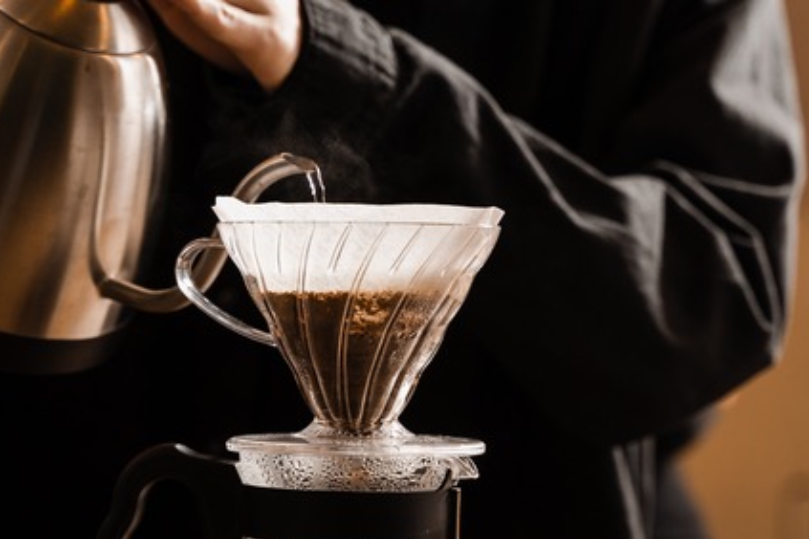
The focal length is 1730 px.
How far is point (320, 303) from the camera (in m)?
0.80
